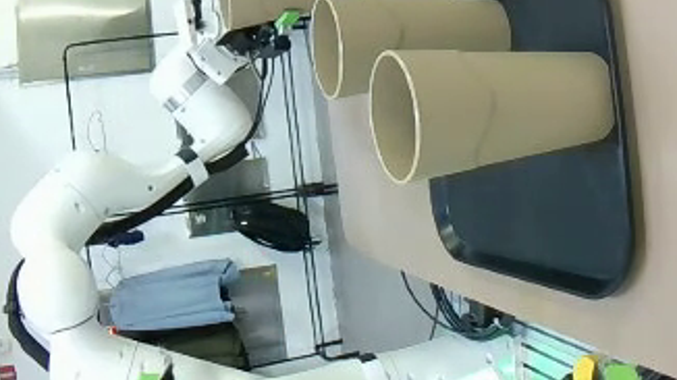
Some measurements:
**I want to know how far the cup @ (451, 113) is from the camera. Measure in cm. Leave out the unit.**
45.1

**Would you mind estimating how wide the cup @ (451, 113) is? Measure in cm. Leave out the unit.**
7.1

